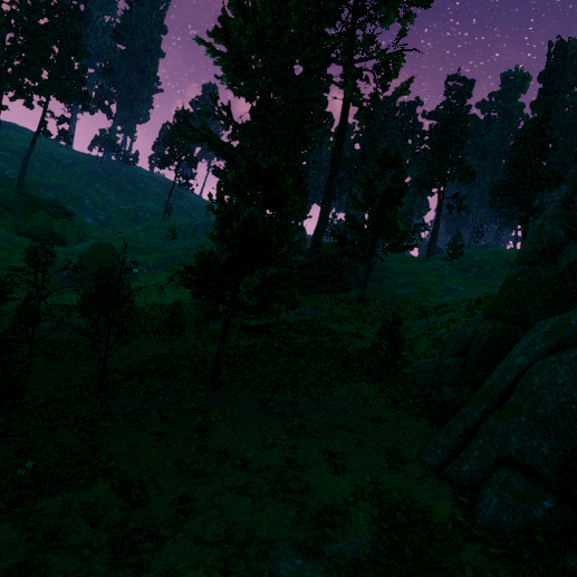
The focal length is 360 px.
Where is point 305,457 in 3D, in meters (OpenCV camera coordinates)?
(0.59, 5.95, 12.65)

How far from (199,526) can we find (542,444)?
10602 millimetres

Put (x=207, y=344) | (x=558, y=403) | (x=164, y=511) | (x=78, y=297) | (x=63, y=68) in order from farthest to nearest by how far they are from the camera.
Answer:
1. (x=63, y=68)
2. (x=78, y=297)
3. (x=207, y=344)
4. (x=558, y=403)
5. (x=164, y=511)

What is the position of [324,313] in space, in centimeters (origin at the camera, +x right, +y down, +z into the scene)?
(343, 236, 3426)

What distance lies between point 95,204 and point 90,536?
79.7m

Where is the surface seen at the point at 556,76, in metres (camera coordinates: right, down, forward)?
(52.70, -41.70, 69.84)

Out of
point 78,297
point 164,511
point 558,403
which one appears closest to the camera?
point 164,511

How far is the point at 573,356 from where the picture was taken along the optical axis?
1233 cm

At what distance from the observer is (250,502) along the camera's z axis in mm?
10504

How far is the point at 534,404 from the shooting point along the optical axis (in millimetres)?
11812

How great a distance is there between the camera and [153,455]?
1313 centimetres

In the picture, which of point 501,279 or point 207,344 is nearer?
point 207,344

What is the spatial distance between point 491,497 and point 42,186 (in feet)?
288

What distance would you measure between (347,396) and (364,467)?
4.81 meters

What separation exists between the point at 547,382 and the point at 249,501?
34.2 ft

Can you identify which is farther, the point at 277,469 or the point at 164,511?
the point at 277,469

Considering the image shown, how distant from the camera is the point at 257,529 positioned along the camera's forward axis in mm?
9551

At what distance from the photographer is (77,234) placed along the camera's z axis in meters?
60.3

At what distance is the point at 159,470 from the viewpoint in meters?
12.4

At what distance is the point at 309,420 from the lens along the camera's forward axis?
1559 cm

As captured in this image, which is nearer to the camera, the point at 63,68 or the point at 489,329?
the point at 489,329

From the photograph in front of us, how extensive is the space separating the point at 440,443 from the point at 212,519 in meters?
8.52

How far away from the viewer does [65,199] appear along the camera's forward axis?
7394cm
